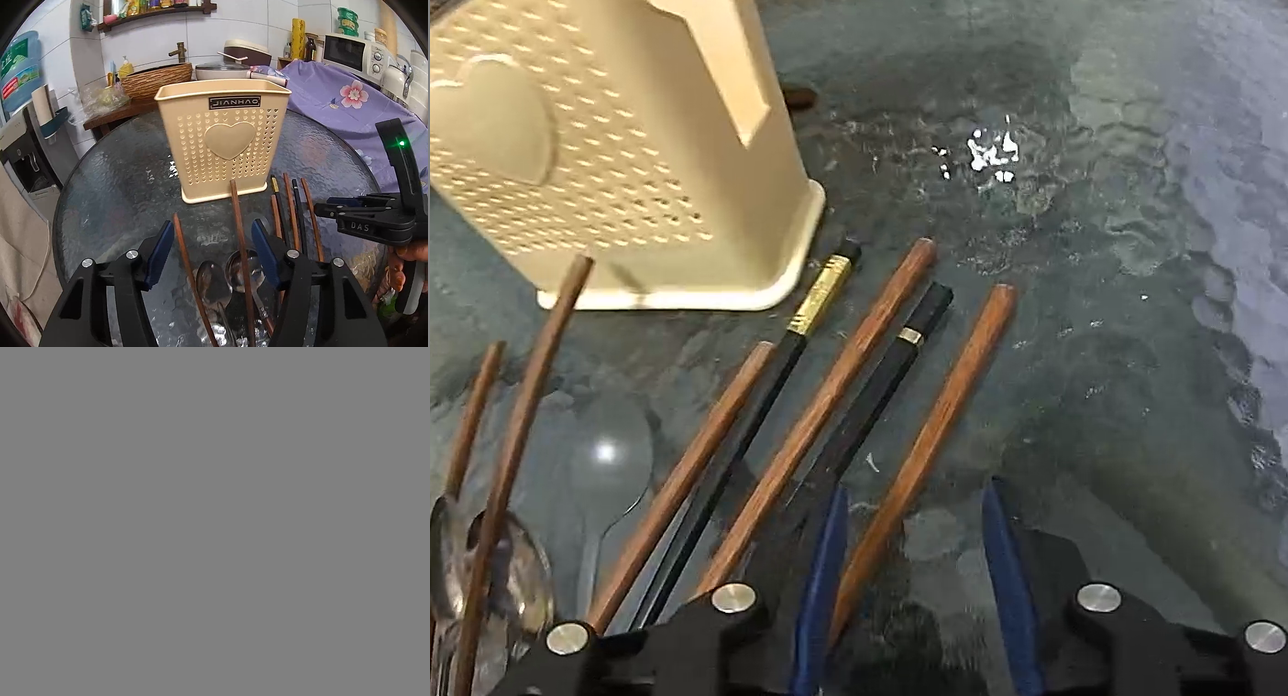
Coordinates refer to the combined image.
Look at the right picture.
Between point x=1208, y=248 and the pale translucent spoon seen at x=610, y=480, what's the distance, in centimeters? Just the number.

23

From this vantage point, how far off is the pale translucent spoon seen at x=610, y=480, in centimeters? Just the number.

19

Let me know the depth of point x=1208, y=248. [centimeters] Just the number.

18

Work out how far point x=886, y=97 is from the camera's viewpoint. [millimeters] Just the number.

266

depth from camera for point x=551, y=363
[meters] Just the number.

0.17

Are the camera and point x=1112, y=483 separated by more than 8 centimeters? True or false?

True

